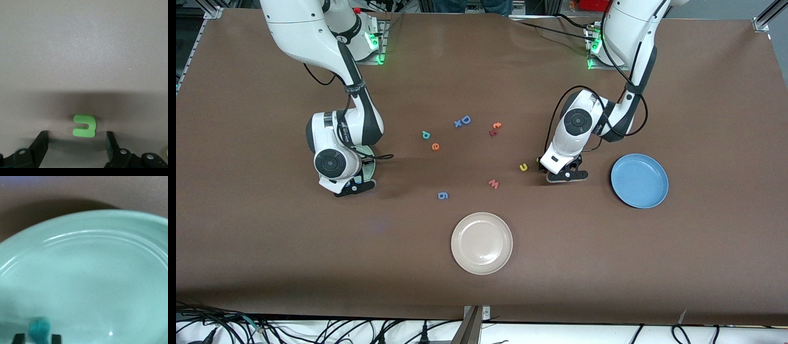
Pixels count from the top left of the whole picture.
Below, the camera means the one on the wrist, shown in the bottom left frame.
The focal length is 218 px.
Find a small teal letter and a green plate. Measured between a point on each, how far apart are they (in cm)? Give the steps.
Small teal letter: pixel (39, 332), depth ≈ 15.3 cm
Green plate: pixel (97, 296), depth ≈ 15.3 cm
Difference across the image ≈ 4.8 cm
Depth difference = 15.3 - 15.3 = 0.0 cm
Distance = √(difference across the image² + depth difference²) = √(4.8² + 0.0²) = 4.8 cm
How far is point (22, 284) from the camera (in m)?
0.139
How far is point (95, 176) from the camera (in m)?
0.122
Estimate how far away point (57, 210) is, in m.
0.128
